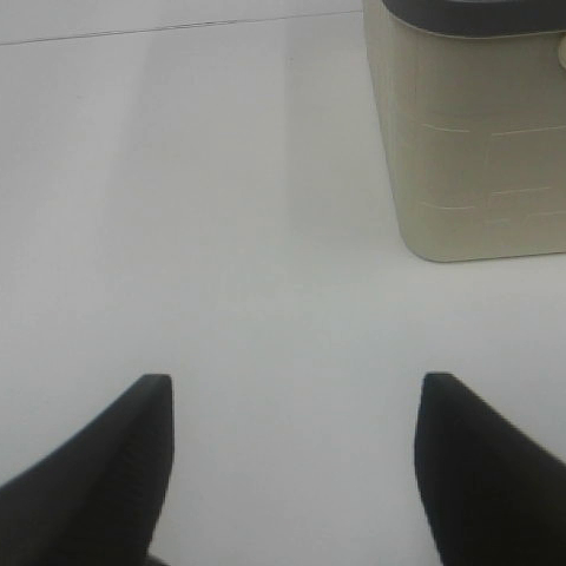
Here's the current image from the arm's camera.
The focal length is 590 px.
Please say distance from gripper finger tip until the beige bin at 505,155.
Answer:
0.25 m
